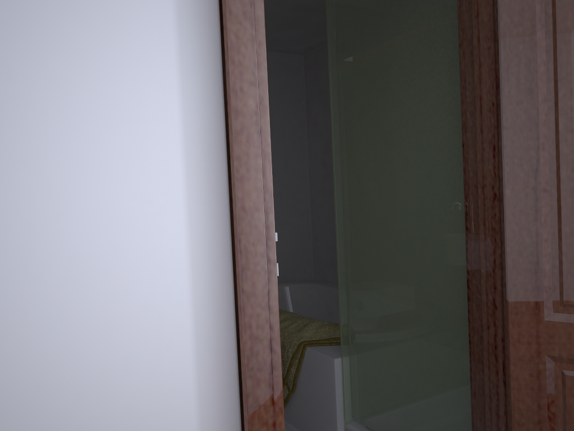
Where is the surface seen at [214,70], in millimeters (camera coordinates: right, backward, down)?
(-137, -951, -274)

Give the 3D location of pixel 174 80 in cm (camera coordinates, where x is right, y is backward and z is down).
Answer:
(-20, -91, -25)

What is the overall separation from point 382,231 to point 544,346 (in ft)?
2.57

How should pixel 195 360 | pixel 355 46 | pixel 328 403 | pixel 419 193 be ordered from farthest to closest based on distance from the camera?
pixel 328 403
pixel 355 46
pixel 419 193
pixel 195 360

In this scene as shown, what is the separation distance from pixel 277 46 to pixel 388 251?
96.5 inches

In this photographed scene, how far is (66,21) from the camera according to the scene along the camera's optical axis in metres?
0.82

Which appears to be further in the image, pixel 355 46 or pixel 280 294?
pixel 280 294

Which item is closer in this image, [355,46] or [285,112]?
[355,46]

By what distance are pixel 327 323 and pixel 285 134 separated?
1966 mm

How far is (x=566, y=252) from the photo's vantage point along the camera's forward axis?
1227mm

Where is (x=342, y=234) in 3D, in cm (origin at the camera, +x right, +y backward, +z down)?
(24, -216, 8)

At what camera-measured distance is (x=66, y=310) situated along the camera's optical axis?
0.82m

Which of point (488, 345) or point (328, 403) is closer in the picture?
point (488, 345)

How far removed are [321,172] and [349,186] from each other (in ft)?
6.32

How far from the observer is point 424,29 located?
5.56ft

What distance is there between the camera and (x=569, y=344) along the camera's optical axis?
4.04 feet

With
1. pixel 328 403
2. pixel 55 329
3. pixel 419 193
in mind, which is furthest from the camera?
pixel 328 403

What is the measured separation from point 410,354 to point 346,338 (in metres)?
0.38

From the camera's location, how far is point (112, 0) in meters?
0.86

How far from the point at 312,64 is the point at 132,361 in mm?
3525

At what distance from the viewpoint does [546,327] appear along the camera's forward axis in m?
1.26

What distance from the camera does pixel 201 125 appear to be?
0.94 m

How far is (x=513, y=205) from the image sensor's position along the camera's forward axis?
1286 millimetres
